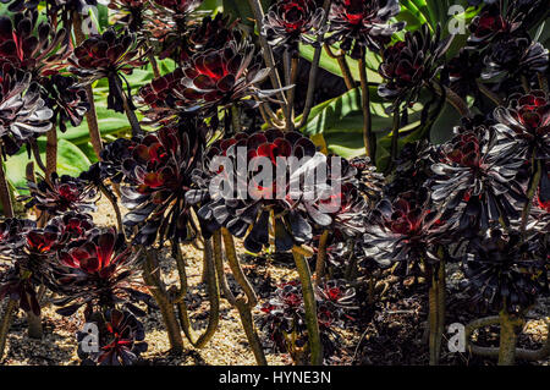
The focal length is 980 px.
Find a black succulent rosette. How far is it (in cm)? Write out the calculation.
Pixel: (270, 195)
Edges: (203, 190), (341, 190)
Size in the image = 341 − 203 = 138 px
True size ≈ 17.9 cm
Distance from the camera = focal length × true size ÷ size in the image = 980 × 17.9 ÷ 138 = 127.1 cm
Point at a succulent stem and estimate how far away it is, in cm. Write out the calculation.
Pixel: (247, 290)
Edges: (221, 228), (262, 364)
Size in the image = √((262 − 221)² + (364 − 228)²) = 142 px
True size ≈ 22.9 cm
Distance from the camera = focal length × true size ÷ size in the image = 980 × 22.9 ÷ 142 = 158.0 cm
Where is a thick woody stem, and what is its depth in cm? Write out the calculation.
Pixel: (88, 93)
Edges: (75, 12), (99, 158)
Size in the image = √((99 − 75)² + (158 − 12)²) = 148 px
True size ≈ 25.6 cm
Distance from the camera = focal length × true size ÷ size in the image = 980 × 25.6 ÷ 148 = 169.5 cm
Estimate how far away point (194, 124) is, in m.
1.389
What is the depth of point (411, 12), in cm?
239.7
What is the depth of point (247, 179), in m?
1.266
